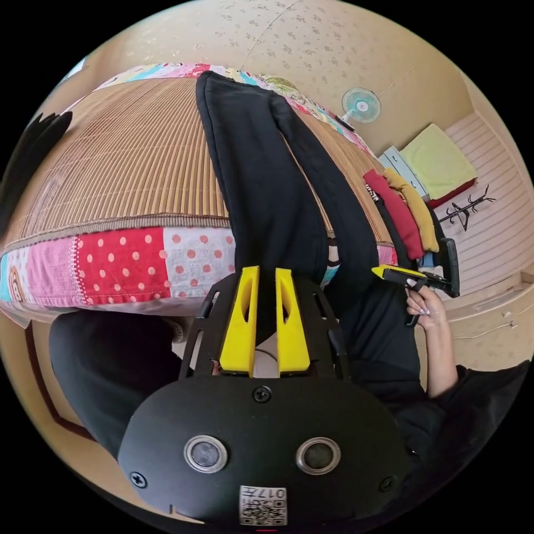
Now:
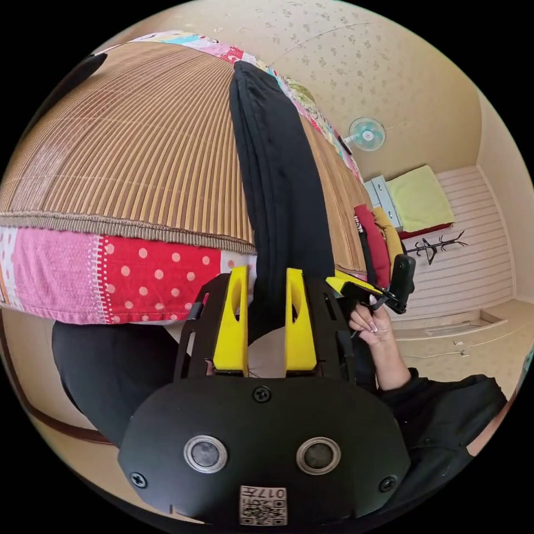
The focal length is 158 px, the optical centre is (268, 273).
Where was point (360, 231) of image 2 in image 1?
[376, 199]
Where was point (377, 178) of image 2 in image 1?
[390, 150]
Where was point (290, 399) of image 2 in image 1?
on the gripper
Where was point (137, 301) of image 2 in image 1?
[101, 284]
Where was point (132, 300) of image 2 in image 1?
[98, 283]
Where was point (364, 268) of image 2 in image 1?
[388, 239]
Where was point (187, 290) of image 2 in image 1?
[137, 270]
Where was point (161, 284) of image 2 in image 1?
[115, 266]
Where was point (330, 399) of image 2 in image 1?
on the gripper
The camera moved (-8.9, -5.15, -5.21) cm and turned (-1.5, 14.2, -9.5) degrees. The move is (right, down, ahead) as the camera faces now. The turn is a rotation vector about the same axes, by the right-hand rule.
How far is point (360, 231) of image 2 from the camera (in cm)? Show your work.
In image 1: (376, 199)
Lens distortion: too large to triangulate
Depth: about 65.4 cm
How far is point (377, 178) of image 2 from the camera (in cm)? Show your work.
In image 1: (390, 150)
Lens distortion: too large to triangulate
Depth: about 196.1 cm
